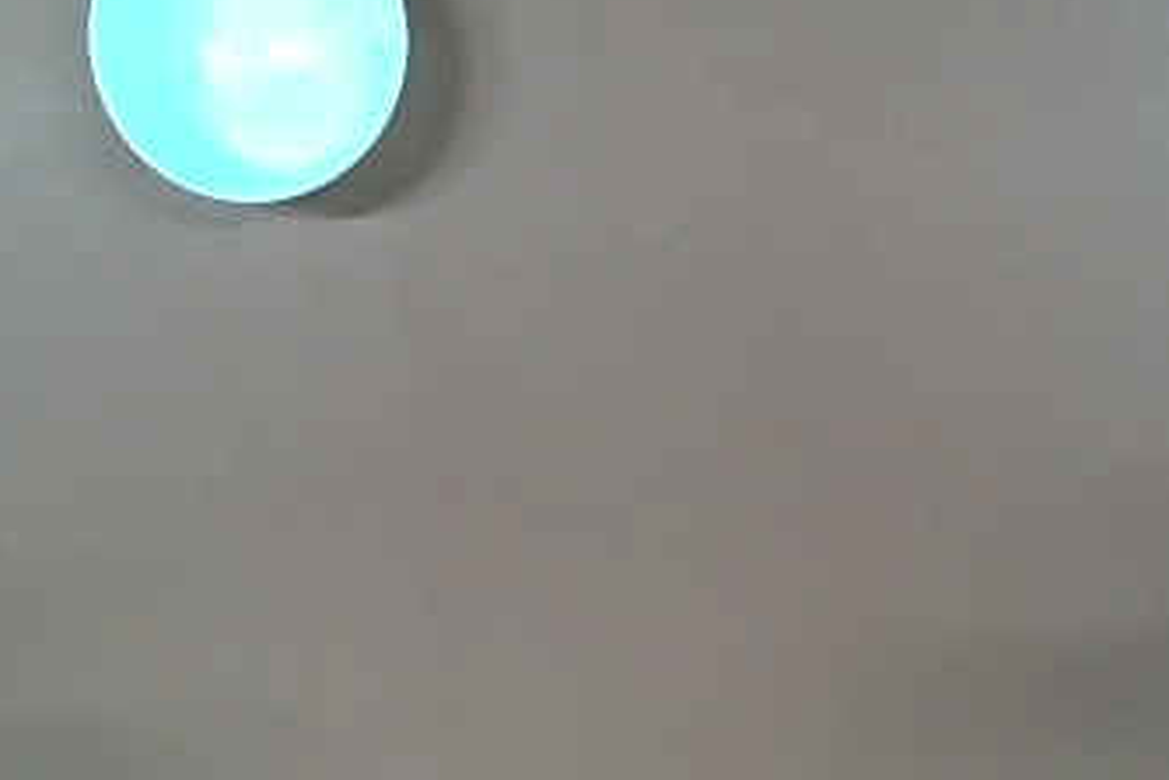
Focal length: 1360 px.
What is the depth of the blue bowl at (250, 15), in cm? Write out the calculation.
Real size ≈ 11.7 cm
Opposite edges: (89, 38), (407, 38)
Size in pixels = 407 − 89 = 318 px
Distance from the camera = focal length × real size / size in pixels = 1360 × 11.7 / 318 = 50.0 cm
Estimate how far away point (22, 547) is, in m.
0.570
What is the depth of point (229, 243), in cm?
55.2
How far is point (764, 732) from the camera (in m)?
0.569
